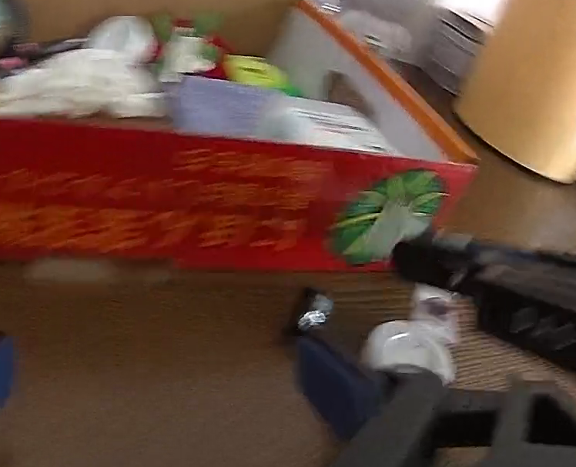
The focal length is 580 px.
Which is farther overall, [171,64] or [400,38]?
[400,38]

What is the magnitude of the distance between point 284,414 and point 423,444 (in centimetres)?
13.1

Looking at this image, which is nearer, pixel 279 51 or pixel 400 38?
pixel 279 51

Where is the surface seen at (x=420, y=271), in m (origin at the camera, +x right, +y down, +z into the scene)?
(0.056, 0.016, 0.236)

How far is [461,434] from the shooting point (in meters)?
0.089

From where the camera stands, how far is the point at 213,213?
0.228 metres

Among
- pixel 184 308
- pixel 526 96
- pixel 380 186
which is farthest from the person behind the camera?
pixel 526 96

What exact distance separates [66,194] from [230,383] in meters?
0.093

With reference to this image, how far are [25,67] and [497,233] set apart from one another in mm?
325

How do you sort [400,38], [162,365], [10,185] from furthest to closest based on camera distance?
[400,38], [162,365], [10,185]

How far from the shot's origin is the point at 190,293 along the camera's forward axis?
0.238 meters

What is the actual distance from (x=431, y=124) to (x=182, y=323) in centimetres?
16.7

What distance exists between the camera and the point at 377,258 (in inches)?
11.32

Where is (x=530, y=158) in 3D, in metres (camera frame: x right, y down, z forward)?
(0.228, -0.064, 0.499)

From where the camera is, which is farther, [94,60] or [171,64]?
[171,64]

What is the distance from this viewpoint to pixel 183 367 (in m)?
0.207

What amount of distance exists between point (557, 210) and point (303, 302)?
12.47 inches

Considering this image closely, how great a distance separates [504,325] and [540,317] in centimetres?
1.3

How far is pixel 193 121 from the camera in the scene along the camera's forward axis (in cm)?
32.7

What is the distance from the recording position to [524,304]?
0.534 ft

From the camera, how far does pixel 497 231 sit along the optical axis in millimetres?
387

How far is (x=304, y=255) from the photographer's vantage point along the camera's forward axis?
267 millimetres

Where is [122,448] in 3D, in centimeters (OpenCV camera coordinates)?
(-5.1, 7.1, 17.2)
